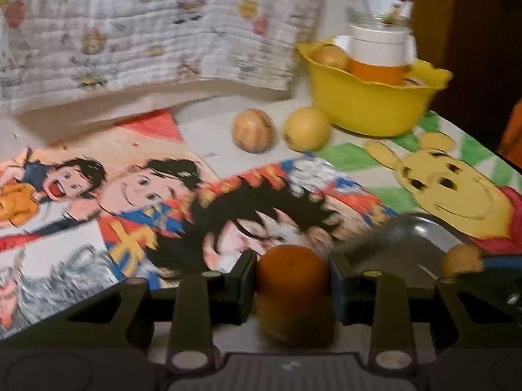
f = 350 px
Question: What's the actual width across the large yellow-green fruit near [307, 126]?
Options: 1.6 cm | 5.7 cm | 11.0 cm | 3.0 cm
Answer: 5.7 cm

